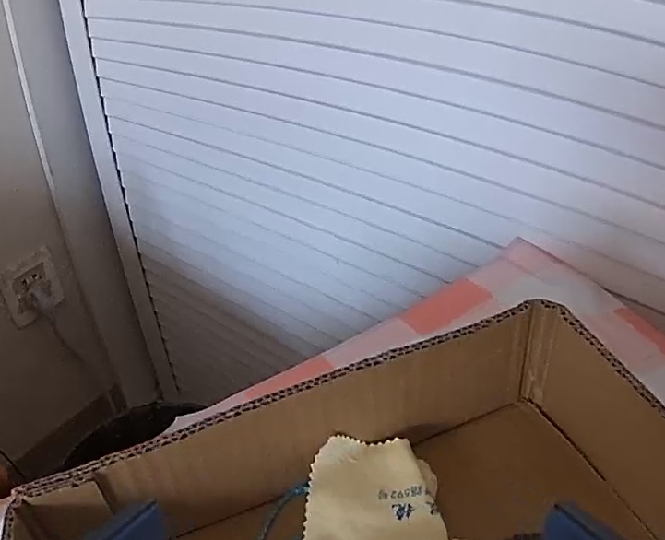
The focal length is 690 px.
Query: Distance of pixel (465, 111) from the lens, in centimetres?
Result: ~45.5 cm
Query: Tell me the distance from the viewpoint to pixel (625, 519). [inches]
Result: ~10.6 in
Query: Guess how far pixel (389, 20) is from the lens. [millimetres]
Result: ~458 mm
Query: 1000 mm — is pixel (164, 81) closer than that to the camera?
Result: yep
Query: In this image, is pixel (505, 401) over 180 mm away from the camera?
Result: yep
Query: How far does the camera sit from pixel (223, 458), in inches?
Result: ~10.7 in
